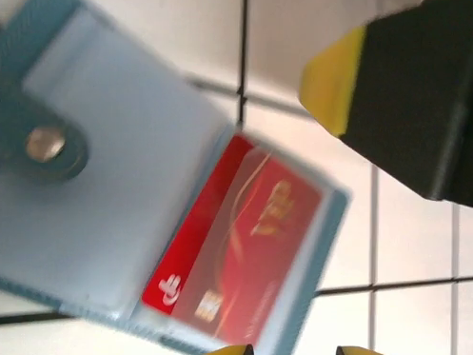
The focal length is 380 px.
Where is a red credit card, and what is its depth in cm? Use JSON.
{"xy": [239, 252], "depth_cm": 16.6}
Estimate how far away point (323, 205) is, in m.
0.191
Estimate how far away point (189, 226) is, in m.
0.156
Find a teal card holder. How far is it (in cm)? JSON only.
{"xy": [110, 157], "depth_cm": 14.9}
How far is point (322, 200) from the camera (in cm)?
19.1
